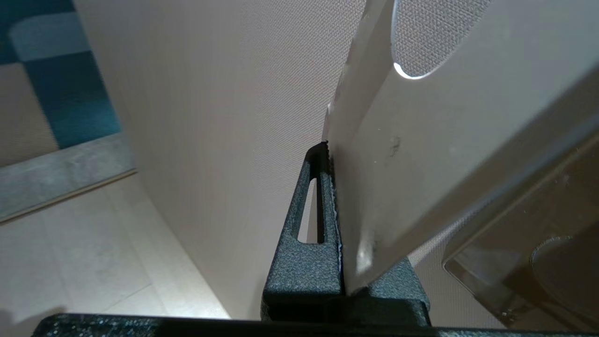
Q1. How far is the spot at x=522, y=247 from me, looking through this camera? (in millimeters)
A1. 115 millimeters

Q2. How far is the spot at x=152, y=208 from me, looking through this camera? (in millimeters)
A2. 1101 millimeters

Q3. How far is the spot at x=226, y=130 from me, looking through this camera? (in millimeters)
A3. 320 millimeters

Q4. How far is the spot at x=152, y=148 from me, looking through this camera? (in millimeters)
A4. 691 millimeters

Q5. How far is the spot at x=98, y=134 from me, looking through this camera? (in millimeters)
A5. 1305 millimeters

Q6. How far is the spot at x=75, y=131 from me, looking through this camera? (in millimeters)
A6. 1297 millimeters

